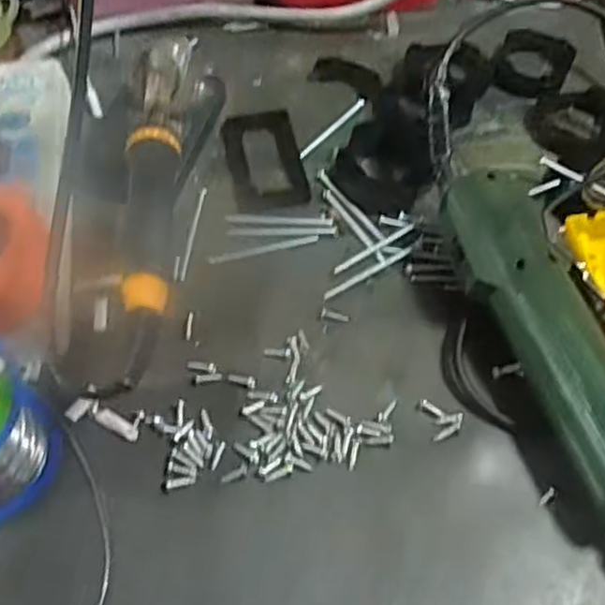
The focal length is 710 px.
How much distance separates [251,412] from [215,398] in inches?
0.78

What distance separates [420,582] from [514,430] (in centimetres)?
8.5

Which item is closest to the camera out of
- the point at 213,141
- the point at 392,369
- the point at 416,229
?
the point at 392,369

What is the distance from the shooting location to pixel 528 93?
46.8 centimetres

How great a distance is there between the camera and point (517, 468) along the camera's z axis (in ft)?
1.087

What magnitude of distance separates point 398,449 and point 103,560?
141 mm

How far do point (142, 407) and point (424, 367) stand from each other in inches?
5.56

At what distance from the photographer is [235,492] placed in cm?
32.7

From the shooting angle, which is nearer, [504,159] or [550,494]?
[550,494]

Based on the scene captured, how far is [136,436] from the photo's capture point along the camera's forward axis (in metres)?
0.340

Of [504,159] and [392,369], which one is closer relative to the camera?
[392,369]

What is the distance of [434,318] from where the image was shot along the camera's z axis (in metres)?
0.377

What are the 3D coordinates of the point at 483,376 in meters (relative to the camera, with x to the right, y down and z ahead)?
(0.090, 0.037, 0.354)

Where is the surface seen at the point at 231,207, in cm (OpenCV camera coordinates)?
(-4.1, -5.6, 41.8)

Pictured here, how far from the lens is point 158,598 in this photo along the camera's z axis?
30.3 cm

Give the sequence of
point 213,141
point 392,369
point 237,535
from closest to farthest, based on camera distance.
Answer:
point 237,535 < point 392,369 < point 213,141

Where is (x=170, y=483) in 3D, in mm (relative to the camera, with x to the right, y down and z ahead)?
(-60, 83, 328)

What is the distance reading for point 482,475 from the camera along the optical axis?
0.330 meters

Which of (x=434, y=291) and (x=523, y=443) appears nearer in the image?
(x=523, y=443)

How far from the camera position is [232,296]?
0.385m

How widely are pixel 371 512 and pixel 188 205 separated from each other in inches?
8.04

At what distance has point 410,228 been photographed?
15.98 inches
